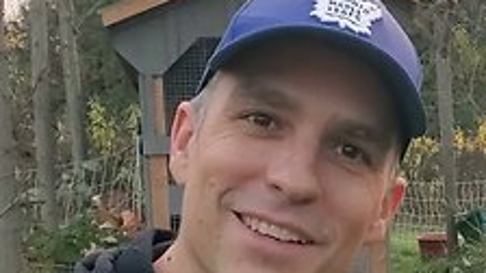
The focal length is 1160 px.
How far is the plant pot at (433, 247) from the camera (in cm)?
1083.6
